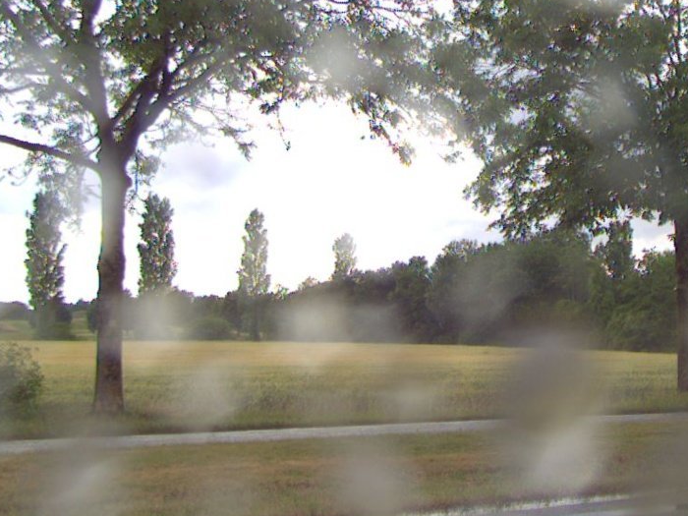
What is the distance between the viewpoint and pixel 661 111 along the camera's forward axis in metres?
17.6

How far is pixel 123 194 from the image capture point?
20413mm

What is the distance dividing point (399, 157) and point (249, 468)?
6.71 metres

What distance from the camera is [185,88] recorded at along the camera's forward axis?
64.5 ft

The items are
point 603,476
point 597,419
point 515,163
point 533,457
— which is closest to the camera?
point 603,476

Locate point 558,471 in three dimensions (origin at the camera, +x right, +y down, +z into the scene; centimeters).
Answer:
(222, 211, 976)

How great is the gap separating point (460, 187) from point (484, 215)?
1111 mm

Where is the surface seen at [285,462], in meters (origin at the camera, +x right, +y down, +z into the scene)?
(-0.63, 2.16, 10.57)

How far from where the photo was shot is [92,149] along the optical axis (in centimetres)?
1674

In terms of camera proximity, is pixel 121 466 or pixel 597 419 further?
pixel 597 419

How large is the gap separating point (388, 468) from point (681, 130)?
903 centimetres

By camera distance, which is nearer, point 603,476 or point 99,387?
point 603,476

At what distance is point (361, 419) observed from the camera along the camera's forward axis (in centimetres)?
1592

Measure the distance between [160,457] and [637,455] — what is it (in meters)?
5.67

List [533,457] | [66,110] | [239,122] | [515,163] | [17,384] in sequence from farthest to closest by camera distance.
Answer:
[515,163] → [239,122] → [66,110] → [17,384] → [533,457]

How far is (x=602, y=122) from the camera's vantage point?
19.2 meters

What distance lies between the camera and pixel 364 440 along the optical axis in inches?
496

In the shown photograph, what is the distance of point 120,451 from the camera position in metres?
11.2

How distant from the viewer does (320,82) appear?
439 inches

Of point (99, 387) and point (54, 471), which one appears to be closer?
point (54, 471)

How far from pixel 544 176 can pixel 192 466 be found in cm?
1423

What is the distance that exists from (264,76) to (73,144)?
9.11 meters

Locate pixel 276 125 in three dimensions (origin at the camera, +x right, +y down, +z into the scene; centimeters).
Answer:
(-82, -159, 1226)
